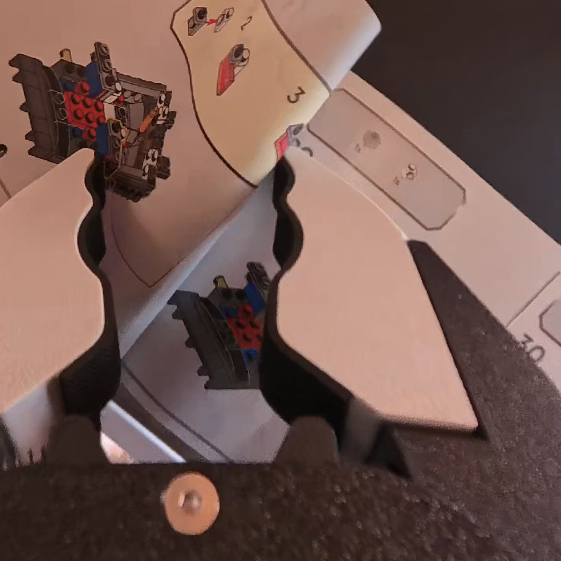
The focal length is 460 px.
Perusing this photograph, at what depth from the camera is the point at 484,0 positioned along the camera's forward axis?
0.138 meters

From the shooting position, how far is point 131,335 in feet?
0.467

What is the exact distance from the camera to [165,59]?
113 mm

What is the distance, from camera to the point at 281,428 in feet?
0.518

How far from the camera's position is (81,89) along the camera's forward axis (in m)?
0.114

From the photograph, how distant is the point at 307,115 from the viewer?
11.6 centimetres

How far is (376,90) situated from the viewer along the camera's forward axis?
13.6 cm

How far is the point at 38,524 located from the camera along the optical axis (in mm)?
50

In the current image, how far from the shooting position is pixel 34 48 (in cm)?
11.0
